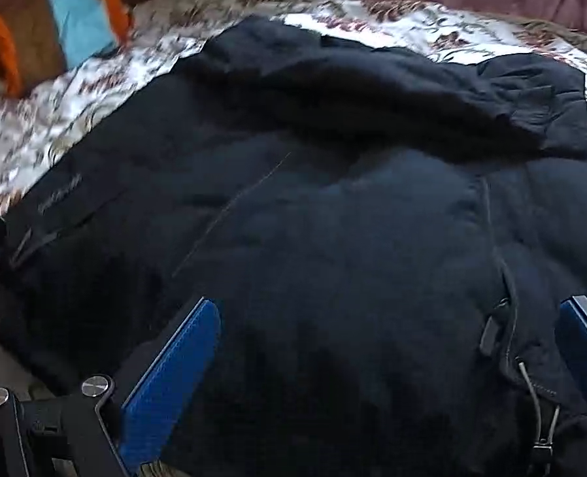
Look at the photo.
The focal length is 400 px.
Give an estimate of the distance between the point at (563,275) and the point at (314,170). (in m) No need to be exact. My estimate is 0.21 m.
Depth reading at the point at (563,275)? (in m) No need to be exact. It's roughly 0.20 m from the lens.
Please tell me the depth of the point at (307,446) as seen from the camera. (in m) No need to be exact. Somewhere near 0.15 m.
